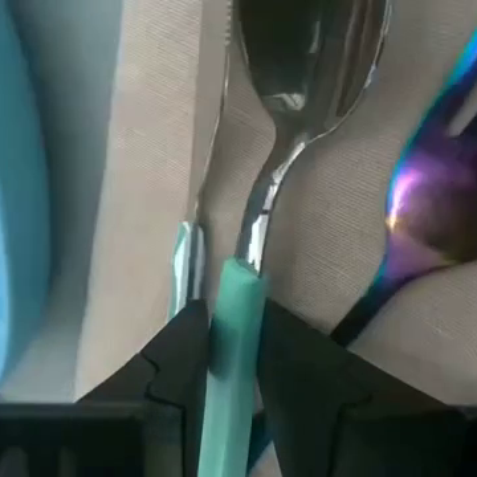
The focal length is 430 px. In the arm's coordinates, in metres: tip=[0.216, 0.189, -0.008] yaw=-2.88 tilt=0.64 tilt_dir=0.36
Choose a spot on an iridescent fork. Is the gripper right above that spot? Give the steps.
Iridescent fork: pixel (465, 172)
Spot straight below the gripper: (231, 315)
Gap right in the picture ≈ 0.042 m
Gap up in the picture ≈ 0.044 m
Picture right, in the arm's axes = (cos(yaw), sin(yaw)) = (cos(-2.88), sin(-2.88)) = (-0.966, -0.259)
Picture up, in the arm's axes = (-sin(yaw), cos(yaw)) = (0.259, -0.966)
Move = gap right × picture right + gap up × picture up = 0.042 × (-0.966, -0.259) + 0.044 × (0.259, -0.966) = (-0.029, -0.053) m
New position = tip + move = (0.216, 0.189) + (-0.029, -0.053) = (0.187, 0.136) m
Length of the move = √((-0.029)² + (-0.053)²) = 0.060 m
Lined up (within 0.02 m)? 0.060 ≥ 0.02, so no
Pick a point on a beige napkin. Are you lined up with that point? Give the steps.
Beige napkin: pixel (160, 158)
Spot straight below the gripper: (231, 315)
Gap right in the picture ≈ -0.021 m
Gap up in the picture ≈ 0.038 m
Picture right, in the arm's axes = (cos(yaw), sin(yaw)) = (cos(-2.88), sin(-2.88)) = (-0.966, -0.259)
Picture up, in the arm's axes = (-sin(yaw), cos(yaw)) = (0.259, -0.966)
Move = gap right × picture right + gap up × picture up = -0.021 × (-0.966, -0.259) + 0.038 × (0.259, -0.966) = (0.030, -0.031) m
New position = tip + move = (0.216, 0.189) + (0.030, -0.031) = (0.246, 0.158) m
Length of the move = √(0.030² + (-0.031)²) = 0.043 m
Lined up (within 0.02 m)? 0.043 ≥ 0.02, so no
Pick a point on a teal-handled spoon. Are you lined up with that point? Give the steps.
Teal-handled spoon: pixel (306, 53)
Spot straight below the gripper: (231, 315)
Gap right in the picture ≈ 0.013 m
Gap up in the picture ≈ 0.061 m
Picture right, in the arm's axes = (cos(yaw), sin(yaw)) = (cos(-2.88), sin(-2.88)) = (-0.966, -0.259)
Picture up, in the arm's axes = (-sin(yaw), cos(yaw)) = (0.259, -0.966)
Move = gap right × picture right + gap up × picture up = 0.013 × (-0.966, -0.259) + 0.061 × (0.259, -0.966) = (0.003, -0.062) m
New position = tip + move = (0.216, 0.189) + (0.003, -0.062) = (0.219, 0.127) m
Length of the move = √(0.003² + (-0.062)²) = 0.062 m
Lined up (within 0.02 m)? 0.062 ≥ 0.02, so no
